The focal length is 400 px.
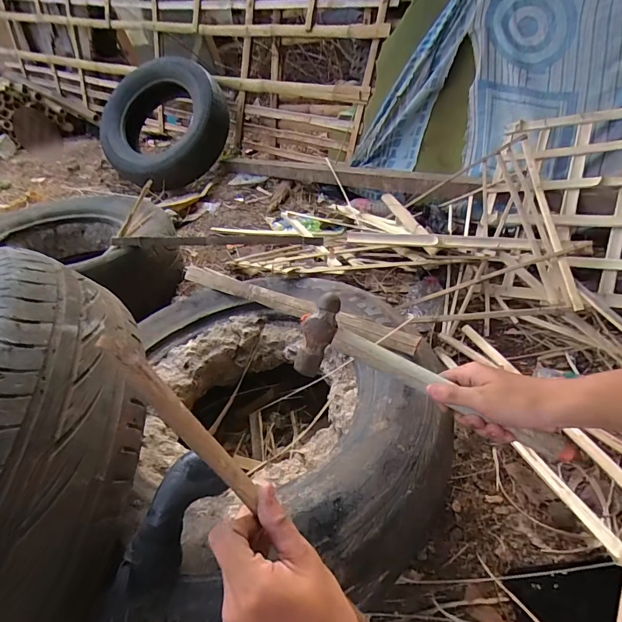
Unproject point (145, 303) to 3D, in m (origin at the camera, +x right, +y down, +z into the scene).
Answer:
(-0.449, -0.019, 1.097)

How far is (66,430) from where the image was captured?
36.3 cm

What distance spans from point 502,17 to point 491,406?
4.716ft

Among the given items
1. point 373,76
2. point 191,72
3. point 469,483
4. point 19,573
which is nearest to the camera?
point 19,573

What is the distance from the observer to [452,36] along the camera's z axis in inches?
56.58

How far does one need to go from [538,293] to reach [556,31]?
0.937 meters

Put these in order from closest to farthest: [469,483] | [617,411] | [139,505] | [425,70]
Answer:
1. [617,411]
2. [139,505]
3. [469,483]
4. [425,70]

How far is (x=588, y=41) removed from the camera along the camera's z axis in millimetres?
1261

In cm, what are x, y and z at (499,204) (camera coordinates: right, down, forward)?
(53.1, -29.9, 113.5)

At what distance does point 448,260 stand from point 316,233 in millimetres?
551

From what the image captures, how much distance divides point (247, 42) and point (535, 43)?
4.121ft

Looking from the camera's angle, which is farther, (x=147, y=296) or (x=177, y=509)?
(x=147, y=296)

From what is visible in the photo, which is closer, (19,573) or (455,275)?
(19,573)

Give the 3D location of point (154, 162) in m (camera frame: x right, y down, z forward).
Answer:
(-0.709, -0.676, 1.832)

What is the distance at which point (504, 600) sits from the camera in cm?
50.3

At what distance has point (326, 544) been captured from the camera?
0.387 meters

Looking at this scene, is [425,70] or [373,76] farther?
[373,76]

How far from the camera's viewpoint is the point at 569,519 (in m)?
0.565

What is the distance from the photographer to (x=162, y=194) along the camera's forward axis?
1.916 m

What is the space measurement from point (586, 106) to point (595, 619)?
1.296m

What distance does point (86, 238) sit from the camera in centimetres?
134.0

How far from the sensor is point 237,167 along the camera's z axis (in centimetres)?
196.4

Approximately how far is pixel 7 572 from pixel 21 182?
2474 mm
